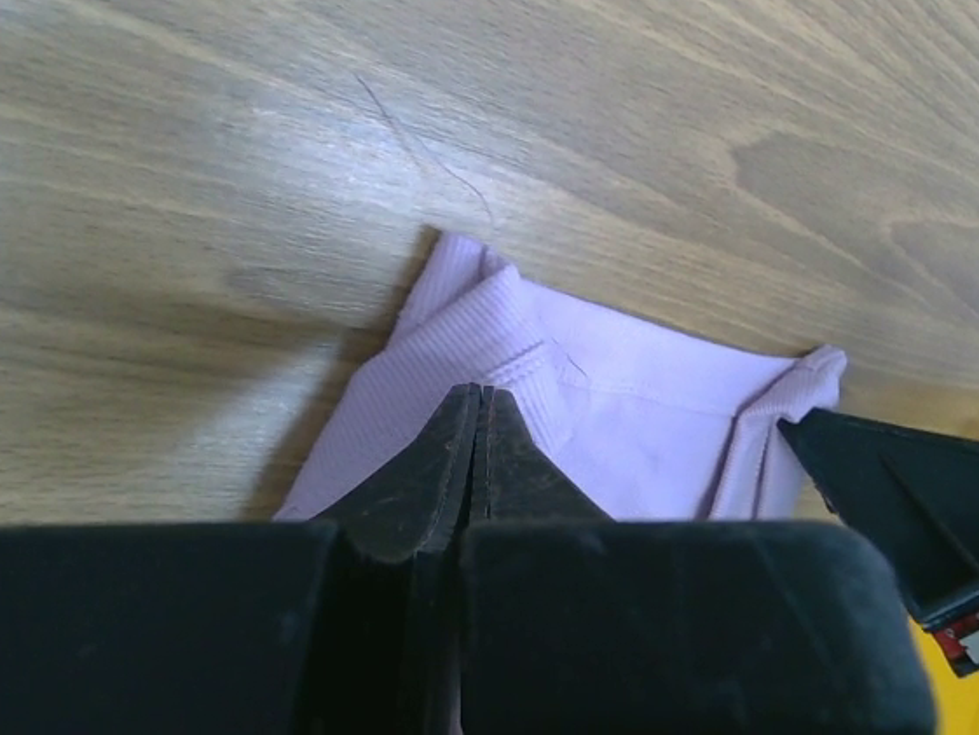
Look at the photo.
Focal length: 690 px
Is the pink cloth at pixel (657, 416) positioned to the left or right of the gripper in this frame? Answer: Right
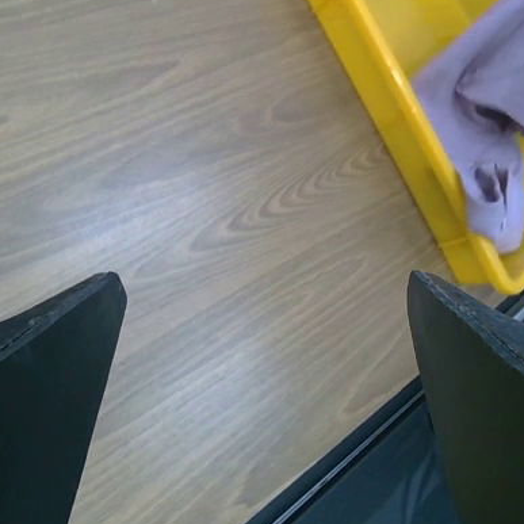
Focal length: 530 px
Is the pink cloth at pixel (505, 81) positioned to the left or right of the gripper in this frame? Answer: Right
